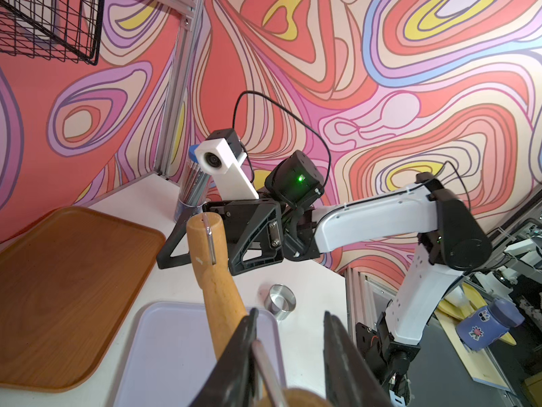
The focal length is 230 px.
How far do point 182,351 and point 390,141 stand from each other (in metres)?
0.65

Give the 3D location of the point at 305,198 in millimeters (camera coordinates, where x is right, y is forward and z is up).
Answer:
(54, 351, 7)

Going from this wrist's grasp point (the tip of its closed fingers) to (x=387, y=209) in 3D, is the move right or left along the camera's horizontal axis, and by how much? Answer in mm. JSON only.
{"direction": "right", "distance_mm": 174}

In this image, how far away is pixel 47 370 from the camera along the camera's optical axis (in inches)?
13.36

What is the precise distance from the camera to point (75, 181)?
536 millimetres

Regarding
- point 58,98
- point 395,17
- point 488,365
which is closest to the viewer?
point 58,98

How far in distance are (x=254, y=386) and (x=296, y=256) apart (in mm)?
309

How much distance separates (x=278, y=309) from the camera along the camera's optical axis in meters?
0.53

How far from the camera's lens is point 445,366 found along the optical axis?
0.61 m

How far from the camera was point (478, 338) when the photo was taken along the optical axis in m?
0.66

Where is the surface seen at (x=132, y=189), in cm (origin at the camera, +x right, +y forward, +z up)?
(-38.2, 66.4, 3.8)

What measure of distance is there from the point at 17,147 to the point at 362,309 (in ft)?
2.73

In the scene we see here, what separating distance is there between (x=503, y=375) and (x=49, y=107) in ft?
4.33

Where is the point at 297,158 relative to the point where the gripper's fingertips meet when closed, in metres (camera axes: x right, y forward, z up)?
(0.034, 0.238, 0.112)

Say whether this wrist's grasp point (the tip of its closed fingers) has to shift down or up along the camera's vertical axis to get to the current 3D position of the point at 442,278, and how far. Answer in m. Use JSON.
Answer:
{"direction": "down", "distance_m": 0.069}

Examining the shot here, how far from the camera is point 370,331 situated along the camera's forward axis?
0.60 meters

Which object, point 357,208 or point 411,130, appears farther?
point 411,130

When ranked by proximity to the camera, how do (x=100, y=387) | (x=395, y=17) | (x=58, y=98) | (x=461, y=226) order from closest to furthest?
(x=461, y=226) → (x=100, y=387) → (x=58, y=98) → (x=395, y=17)

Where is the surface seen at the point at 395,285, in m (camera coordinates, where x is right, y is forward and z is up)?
(0.447, 0.784, -0.273)

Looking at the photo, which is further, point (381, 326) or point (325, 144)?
point (325, 144)

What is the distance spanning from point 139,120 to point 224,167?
1.603 feet

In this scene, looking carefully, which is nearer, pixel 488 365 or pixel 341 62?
pixel 341 62

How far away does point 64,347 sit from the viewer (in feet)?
1.19

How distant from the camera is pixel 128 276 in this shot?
18.82 inches

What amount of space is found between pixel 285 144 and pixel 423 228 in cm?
43.8

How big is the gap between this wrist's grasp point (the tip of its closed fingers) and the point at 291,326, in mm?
493

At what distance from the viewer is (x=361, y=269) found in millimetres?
798
